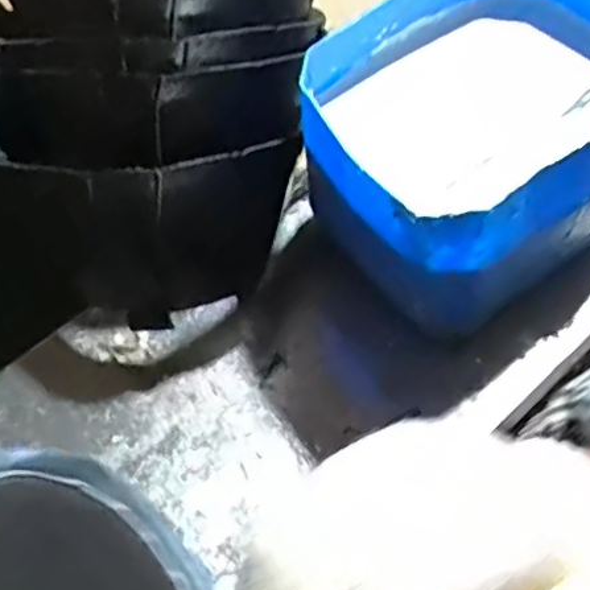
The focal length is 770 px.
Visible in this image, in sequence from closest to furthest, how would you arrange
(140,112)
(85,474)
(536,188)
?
(85,474) < (536,188) < (140,112)

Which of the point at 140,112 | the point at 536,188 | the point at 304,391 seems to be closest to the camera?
the point at 536,188

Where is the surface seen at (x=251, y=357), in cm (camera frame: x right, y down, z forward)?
(-2.5, 3.6, 44.4)

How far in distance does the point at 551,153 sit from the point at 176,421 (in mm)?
279

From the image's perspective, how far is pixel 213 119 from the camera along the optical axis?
402 mm

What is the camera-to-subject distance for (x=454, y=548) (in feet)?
0.719

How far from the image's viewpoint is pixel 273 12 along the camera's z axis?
17.57 inches

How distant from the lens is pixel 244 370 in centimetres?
44.1

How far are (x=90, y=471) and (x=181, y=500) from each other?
0.111m

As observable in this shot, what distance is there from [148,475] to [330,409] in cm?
10.5

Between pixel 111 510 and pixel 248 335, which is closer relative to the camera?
pixel 111 510

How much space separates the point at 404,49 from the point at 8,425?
312 mm

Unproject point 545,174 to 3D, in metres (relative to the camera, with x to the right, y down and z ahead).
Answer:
(0.114, -0.055, 0.346)

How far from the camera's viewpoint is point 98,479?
30.8 centimetres

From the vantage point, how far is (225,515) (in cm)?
40.3

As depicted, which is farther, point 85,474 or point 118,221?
point 118,221

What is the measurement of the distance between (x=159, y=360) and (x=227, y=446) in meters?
0.068

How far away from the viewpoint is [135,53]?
1.307ft

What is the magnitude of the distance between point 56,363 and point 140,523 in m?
0.172

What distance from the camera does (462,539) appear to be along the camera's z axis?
221 millimetres

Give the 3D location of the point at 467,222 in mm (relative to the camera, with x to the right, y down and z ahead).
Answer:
(76, -32, 333)

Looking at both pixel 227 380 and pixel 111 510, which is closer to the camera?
pixel 111 510

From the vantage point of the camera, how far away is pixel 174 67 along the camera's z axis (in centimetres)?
39.6
